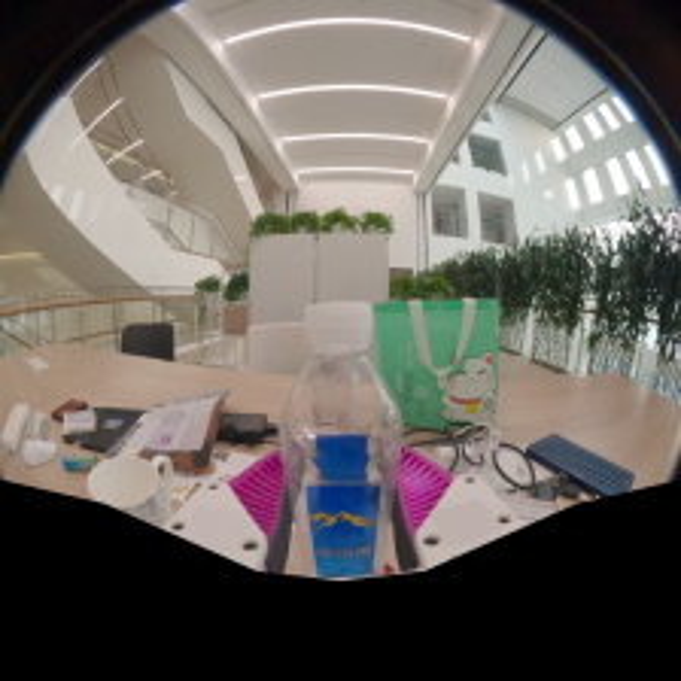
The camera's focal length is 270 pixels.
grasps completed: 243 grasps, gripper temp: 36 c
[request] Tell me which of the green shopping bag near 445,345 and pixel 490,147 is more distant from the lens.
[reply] Pixel 490,147
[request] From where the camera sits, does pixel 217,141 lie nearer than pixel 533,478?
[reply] No
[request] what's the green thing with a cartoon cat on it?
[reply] it's a bag with pale handles.
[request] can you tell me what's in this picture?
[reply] a fisheye view of a cluttered wooden table with a clear bottle, a bag, a white mug and cables, in a bright white atrium with lots of plants.
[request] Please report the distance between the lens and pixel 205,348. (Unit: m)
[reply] About 3.58 m
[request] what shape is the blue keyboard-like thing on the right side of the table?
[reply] it's a flat rectangle.
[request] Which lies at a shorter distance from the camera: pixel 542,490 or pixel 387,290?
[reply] Pixel 542,490
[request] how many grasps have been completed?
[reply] 243 grasps
